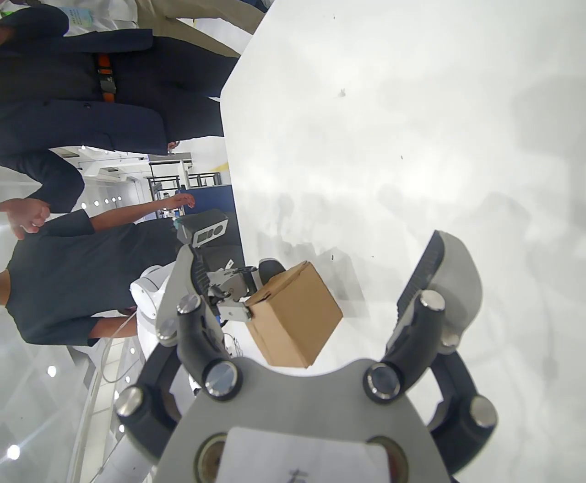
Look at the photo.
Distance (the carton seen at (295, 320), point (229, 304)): 0.090 meters
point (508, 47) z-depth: 0.123 meters
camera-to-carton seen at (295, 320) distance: 0.238 meters
